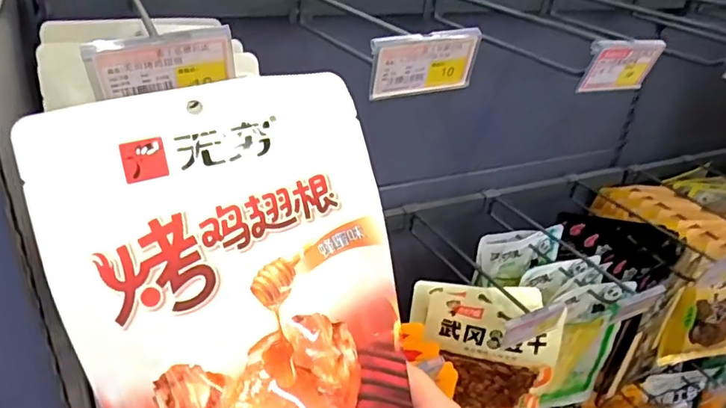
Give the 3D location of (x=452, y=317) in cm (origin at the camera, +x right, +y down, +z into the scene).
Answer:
(11.1, 14.2, 69.2)

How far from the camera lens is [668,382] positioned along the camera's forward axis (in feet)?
3.454

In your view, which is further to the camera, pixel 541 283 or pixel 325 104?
pixel 541 283

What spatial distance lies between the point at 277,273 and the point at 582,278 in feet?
2.063

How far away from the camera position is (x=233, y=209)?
271 millimetres

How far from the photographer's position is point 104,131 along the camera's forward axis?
265mm

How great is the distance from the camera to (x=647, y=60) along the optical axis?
1.537 feet

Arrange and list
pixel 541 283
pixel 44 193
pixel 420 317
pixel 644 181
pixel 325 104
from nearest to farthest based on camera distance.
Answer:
1. pixel 44 193
2. pixel 325 104
3. pixel 420 317
4. pixel 541 283
5. pixel 644 181

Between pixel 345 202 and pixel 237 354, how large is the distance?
93 millimetres

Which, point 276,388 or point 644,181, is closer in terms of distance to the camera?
point 276,388

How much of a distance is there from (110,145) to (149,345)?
0.317 ft

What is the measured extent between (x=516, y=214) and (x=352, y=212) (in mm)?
646

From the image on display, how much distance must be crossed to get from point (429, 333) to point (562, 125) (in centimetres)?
39.4

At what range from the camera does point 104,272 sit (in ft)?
0.851

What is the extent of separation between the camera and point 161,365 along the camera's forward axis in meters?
0.259

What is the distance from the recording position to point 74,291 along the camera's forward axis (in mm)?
260

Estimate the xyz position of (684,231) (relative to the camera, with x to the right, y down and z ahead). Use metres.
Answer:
(0.529, 0.045, 0.913)

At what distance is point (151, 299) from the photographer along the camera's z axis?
10.25 inches

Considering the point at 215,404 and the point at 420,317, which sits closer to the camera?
the point at 215,404

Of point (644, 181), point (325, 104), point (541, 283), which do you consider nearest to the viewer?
point (325, 104)

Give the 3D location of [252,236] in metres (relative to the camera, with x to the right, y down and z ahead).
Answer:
(-0.055, 0.016, 0.275)

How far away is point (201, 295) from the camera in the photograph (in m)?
0.265

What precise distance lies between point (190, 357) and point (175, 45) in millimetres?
170
